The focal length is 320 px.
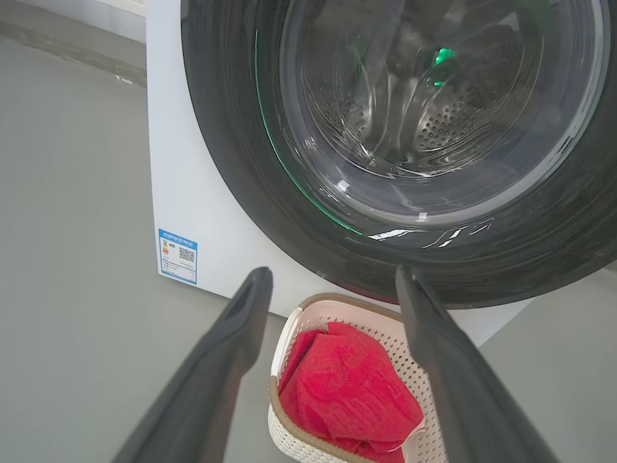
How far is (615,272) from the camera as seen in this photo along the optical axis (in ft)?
4.132

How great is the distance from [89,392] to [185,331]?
0.147 metres

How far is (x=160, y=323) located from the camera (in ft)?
1.686

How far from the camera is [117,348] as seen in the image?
46.9 centimetres

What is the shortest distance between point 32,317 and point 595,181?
2.463 ft

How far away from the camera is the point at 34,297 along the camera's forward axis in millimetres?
481

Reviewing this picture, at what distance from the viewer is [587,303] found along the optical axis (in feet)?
3.313

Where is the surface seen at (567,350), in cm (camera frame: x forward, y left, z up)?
(79.4, -74.3, -34.0)

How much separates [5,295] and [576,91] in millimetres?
781

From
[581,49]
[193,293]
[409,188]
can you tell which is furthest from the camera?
[193,293]

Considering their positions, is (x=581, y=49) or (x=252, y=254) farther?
(x=252, y=254)

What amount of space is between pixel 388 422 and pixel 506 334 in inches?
20.69

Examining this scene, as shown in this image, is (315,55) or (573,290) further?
(573,290)

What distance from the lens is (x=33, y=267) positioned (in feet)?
1.682

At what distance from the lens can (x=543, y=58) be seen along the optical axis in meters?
0.293

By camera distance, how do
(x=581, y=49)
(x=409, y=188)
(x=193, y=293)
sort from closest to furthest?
(x=581, y=49) → (x=409, y=188) → (x=193, y=293)

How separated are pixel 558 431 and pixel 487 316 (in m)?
0.429

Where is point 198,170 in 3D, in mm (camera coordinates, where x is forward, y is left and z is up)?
(432, 148, 83)

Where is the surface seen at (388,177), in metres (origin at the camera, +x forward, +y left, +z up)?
(0.403, -0.106, 0.072)

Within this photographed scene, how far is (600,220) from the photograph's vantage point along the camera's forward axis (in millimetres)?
302

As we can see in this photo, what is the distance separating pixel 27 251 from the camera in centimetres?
52.8

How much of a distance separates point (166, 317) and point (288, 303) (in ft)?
0.661

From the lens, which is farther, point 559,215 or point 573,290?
point 573,290
